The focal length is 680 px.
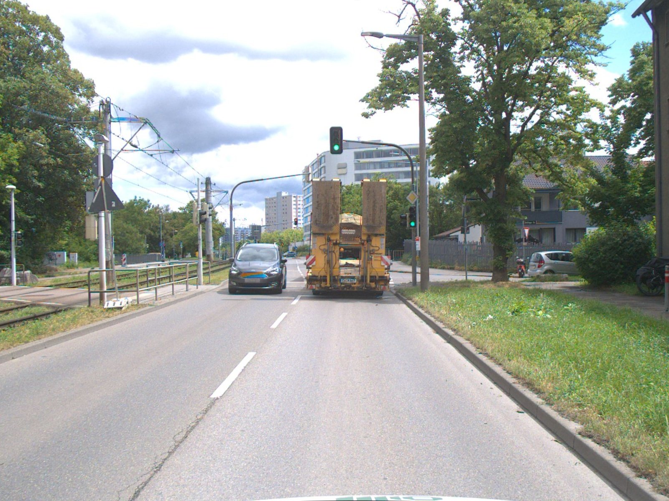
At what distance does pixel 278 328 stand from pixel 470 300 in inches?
205

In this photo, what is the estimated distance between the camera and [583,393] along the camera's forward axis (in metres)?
6.11

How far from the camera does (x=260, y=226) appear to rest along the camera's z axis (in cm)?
7384

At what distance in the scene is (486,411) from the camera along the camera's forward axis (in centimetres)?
652

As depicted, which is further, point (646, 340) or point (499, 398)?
point (646, 340)

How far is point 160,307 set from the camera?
16703 mm

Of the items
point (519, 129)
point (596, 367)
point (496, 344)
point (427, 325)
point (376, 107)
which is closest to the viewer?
point (596, 367)

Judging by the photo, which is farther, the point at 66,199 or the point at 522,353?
the point at 66,199

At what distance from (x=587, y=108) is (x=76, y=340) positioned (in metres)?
19.8

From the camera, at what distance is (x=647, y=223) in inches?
1068

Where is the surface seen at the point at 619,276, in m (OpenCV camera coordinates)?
(9.45, 0.82, 22.18)

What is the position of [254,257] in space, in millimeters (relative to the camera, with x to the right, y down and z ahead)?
(-2977, 246, 25131)

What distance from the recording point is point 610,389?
614 centimetres

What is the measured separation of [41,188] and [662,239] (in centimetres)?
4048

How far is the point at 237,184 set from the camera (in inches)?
1686

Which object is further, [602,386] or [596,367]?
[596,367]

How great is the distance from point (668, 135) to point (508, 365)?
58.2ft

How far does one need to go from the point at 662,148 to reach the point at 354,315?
1397cm

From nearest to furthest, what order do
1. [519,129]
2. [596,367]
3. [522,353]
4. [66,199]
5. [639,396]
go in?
[639,396], [596,367], [522,353], [519,129], [66,199]

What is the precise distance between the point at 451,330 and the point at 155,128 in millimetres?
24361

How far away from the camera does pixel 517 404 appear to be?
271 inches

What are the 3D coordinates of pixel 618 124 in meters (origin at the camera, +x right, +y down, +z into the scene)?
(13.65, -5.80, 32.04)

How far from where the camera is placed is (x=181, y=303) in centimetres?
1863
